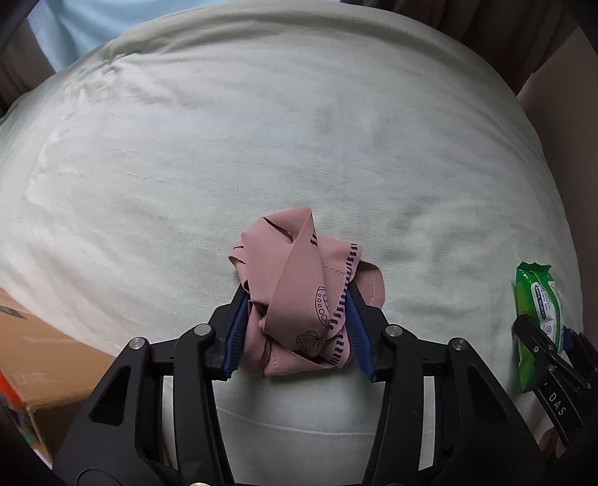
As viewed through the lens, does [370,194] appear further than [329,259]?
Yes

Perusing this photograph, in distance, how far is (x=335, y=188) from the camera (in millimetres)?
146

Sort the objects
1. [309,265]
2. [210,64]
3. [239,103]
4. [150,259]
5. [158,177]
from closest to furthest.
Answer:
[309,265] < [150,259] < [158,177] < [239,103] < [210,64]

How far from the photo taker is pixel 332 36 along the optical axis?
22.4 cm

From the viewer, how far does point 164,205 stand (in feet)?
0.441

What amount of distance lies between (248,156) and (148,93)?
0.167 metres

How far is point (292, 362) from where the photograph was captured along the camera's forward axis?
3.63 inches

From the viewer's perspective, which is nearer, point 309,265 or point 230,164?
point 309,265

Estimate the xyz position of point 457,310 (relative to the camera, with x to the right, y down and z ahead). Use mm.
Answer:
(105, 53, 119)

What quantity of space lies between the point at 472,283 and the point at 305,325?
5.03 inches

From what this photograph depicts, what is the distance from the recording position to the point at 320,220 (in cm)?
13.6

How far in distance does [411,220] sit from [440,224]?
0.026 metres

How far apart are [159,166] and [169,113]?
65 millimetres

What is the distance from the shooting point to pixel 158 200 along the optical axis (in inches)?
5.34

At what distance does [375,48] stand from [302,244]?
297 millimetres

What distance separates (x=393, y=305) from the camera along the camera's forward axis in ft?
0.395

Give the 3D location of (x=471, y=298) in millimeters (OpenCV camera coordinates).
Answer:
(121, 48, 122)

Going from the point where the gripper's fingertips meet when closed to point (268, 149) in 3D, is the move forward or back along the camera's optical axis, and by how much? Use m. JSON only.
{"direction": "forward", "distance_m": 0.024}

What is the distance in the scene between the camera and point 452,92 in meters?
0.211

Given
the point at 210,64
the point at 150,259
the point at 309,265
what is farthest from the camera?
the point at 210,64

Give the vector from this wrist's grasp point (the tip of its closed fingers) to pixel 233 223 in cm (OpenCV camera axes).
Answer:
(-3.8, -3.9, 0.2)

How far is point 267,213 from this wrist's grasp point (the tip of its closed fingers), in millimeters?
49

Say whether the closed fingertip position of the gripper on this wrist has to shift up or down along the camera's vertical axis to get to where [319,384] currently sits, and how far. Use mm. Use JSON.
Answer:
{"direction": "down", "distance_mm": 47}

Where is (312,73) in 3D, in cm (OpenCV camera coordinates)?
(1.4, -16.0, 19.5)

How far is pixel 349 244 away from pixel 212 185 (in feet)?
0.308

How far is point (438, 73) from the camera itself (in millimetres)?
222

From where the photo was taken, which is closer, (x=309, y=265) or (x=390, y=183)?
(x=309, y=265)
